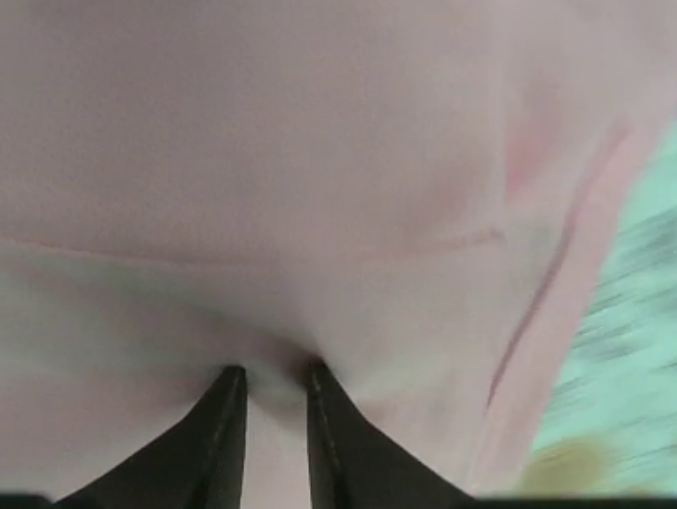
The depth of the surface at (x=393, y=379) is 0.172 m.
A straight line from the surface at (x=393, y=379) to the surface at (x=107, y=299) would be 0.075 m long.
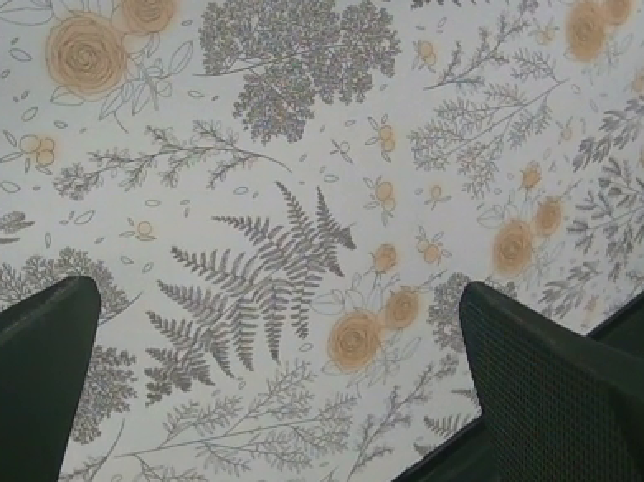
The depth of the surface at (x=633, y=471) is 0.080 m.
A straight line from the surface at (x=45, y=155) to the surface at (x=236, y=14) would be 0.127 m long.
